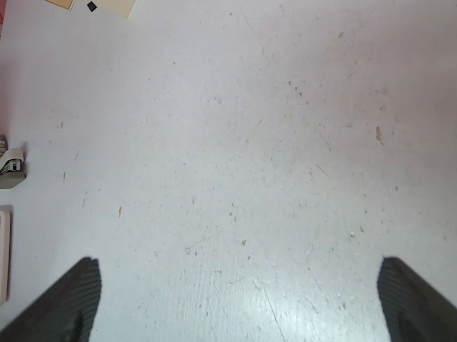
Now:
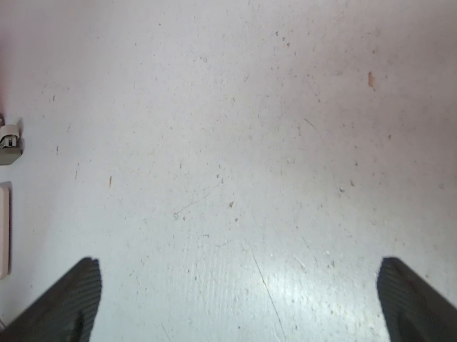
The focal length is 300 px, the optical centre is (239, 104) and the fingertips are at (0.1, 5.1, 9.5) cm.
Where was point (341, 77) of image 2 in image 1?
[351, 129]
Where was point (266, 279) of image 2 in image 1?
[278, 317]
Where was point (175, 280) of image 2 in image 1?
[186, 315]
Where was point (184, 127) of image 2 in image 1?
[197, 164]
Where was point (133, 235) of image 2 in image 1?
[143, 268]
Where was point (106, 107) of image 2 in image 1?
[117, 138]
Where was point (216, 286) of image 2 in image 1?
[227, 323]
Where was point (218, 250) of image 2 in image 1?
[230, 287]
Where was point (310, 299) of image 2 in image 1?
[322, 339]
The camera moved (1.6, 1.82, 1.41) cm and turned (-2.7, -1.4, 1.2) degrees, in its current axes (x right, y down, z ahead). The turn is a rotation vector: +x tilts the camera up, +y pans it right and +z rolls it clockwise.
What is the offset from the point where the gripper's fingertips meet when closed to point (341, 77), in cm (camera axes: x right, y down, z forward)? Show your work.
In image 1: (351, 129)
Lens distortion: small, but non-square pixels can throw off triangulation
Depth by eye ≈ 16.8 cm
Right of the camera = (x - centre x) * depth / focal length = (341 - 239) * 16.8 / 300 = 5.7 cm
Down from the camera = (y - centre y) * depth / focal length = (77 - 104) * 16.8 / 300 = -1.5 cm
From the fingertips = (right, down, depth) - fingertips = (5.7, -1.5, 16.8) - (0.1, 5.1, 9.5) = (5.6, -6.6, 7.3) cm
Between the fingers? no
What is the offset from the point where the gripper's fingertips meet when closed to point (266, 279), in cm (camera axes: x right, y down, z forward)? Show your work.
In image 1: (278, 317)
Lens distortion: small
Corrected for the turn = (278, 317) rotated by (2.7, 1.4, -1.2) degrees = (288, 296)
Parallax in x = 288 - 266 = 22 px
Pixels from centre = 288 - 239 = 49 px
Depth = (focal length * move right - pixels from centre * move ahead) / parallax = (300 * 1.6 - 49 * 1.41) / 22 = (480 - 69.09) / 22 = 410.91 / 22 = 18.7 cm
Right of the camera ≈ 1.7 cm
Down from the camera ≈ 10.2 cm
From the fingertips = (right, down, depth) - fingertips = (1.7, 10.2, 18.7) - (0.1, 5.1, 9.5) = (1.6, 5.1, 9.2) cm
Between the fingers? no
